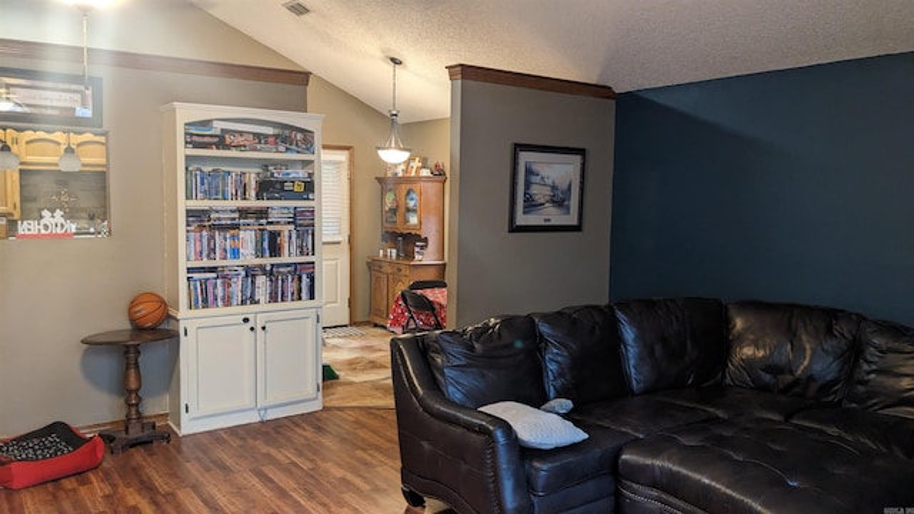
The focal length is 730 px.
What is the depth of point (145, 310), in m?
4.766
